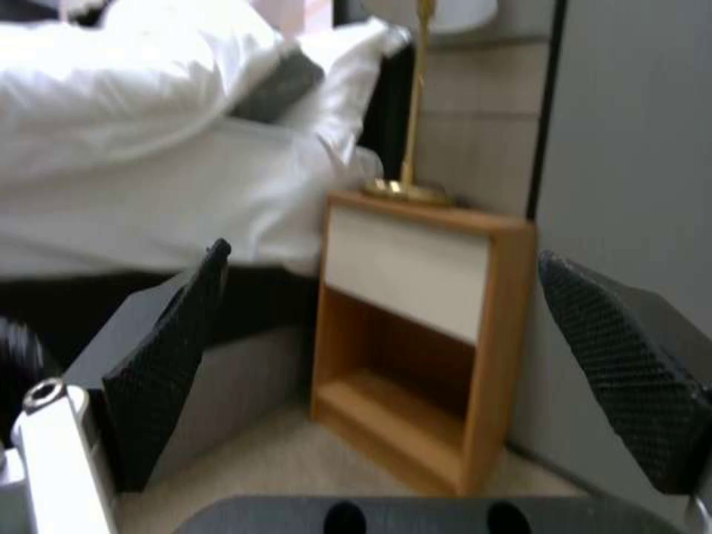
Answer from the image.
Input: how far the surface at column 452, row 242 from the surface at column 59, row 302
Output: About 599 mm.
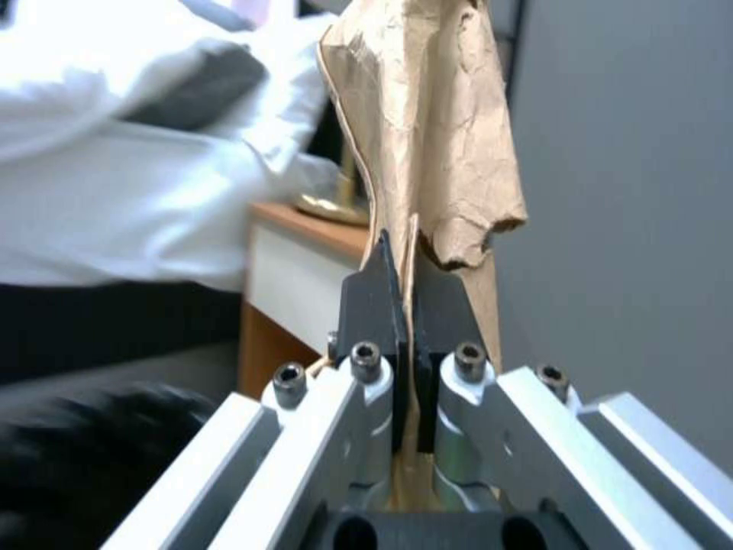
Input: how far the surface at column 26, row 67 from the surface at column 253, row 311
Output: About 452 mm.
